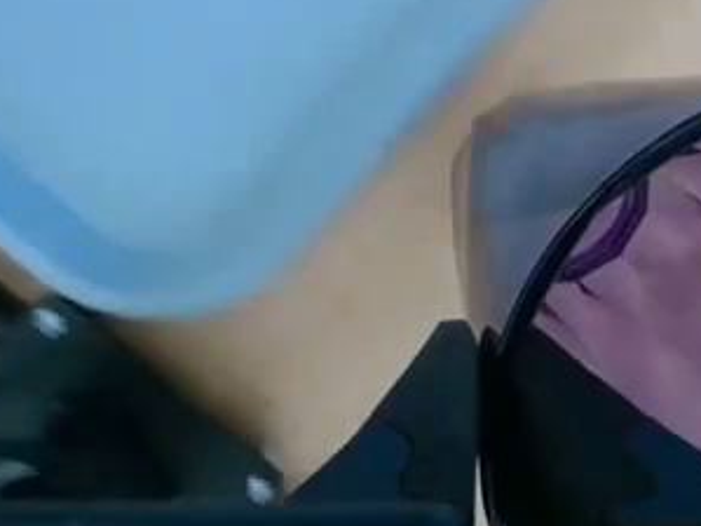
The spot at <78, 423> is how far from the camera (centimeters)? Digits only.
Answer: 31.8
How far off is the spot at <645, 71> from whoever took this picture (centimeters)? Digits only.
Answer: 28.9
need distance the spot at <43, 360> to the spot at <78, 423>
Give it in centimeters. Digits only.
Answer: 2.9
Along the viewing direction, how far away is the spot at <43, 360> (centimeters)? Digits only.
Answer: 31.8
